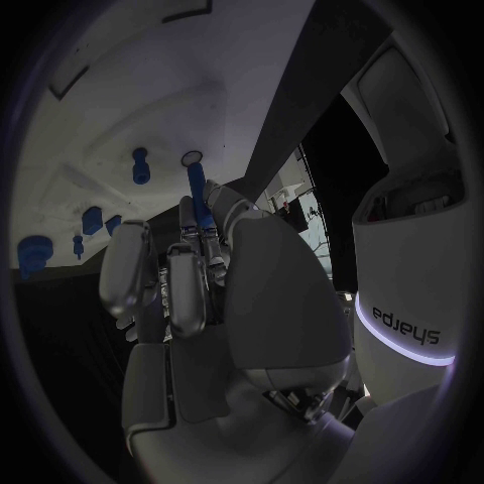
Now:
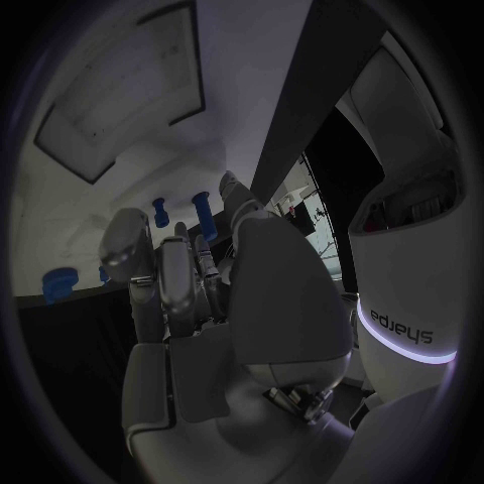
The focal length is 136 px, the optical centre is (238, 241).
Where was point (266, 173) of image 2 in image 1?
[266, 149]
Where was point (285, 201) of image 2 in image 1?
[280, 195]
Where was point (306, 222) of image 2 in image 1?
[298, 218]
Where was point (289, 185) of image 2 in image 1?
[285, 177]
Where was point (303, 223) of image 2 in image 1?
[295, 219]
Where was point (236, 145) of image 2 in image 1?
[237, 98]
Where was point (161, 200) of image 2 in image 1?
[143, 151]
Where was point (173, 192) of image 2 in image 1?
[158, 143]
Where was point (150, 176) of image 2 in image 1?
[132, 116]
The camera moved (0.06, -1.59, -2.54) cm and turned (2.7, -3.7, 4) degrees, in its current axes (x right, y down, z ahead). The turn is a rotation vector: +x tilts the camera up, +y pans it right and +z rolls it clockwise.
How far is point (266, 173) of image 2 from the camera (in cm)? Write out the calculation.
Match in image 1: (266, 149)
Lens distortion: too large to triangulate
Depth ≈ 21.5 cm
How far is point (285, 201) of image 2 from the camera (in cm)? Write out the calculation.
Match in image 1: (280, 195)
Lens distortion: too large to triangulate
Depth ≈ 152.7 cm
